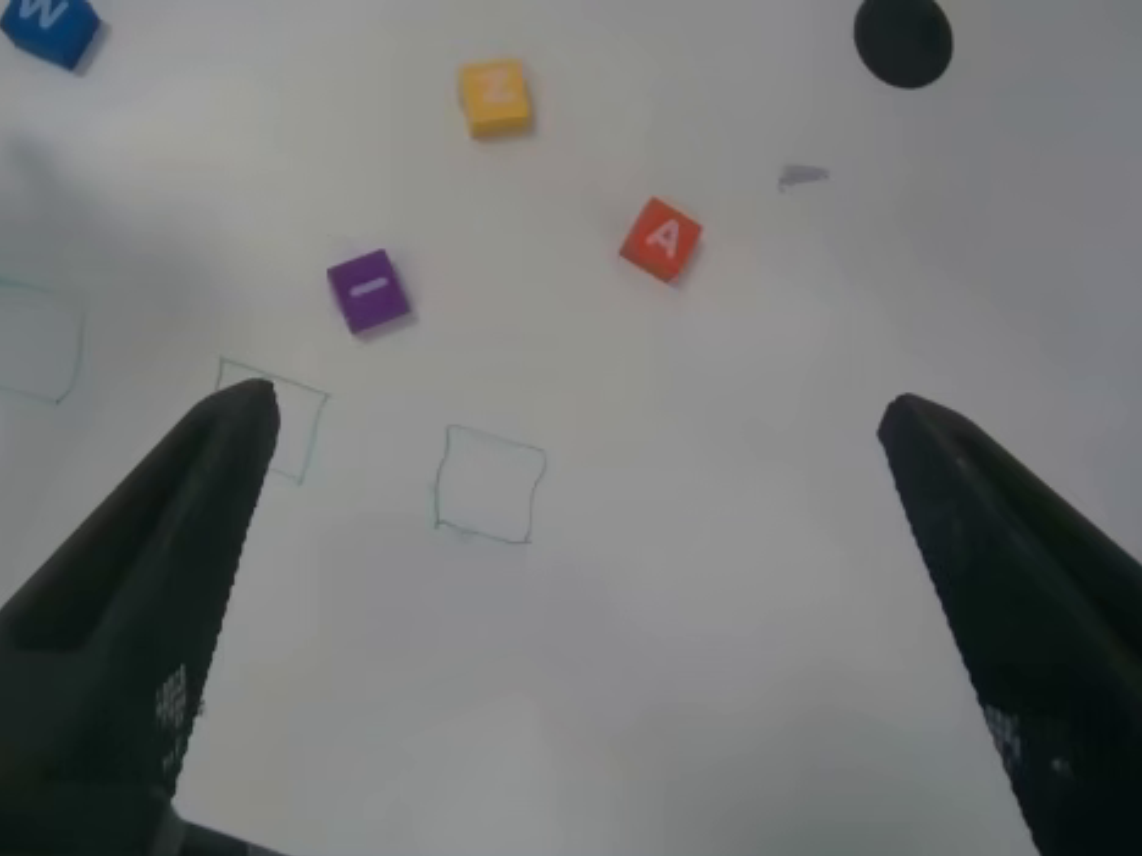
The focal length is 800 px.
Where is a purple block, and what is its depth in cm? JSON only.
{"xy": [367, 288], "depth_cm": 36.9}
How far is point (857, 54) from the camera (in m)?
0.430
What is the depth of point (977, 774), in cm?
41.0
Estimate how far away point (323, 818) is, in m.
0.364
